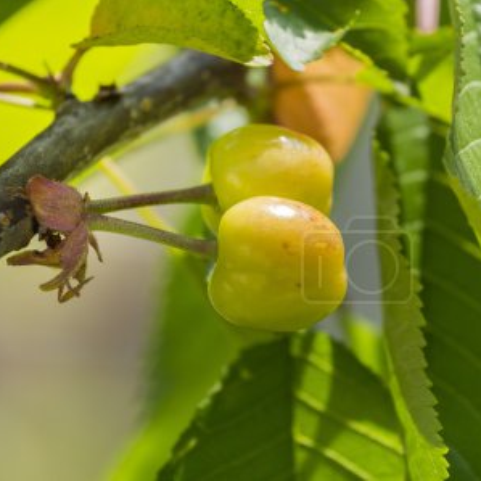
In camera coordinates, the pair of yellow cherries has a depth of 26.0 cm.
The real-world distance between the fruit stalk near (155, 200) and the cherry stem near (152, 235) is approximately 0.8 cm.
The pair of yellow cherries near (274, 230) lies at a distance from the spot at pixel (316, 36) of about 4.6 cm.
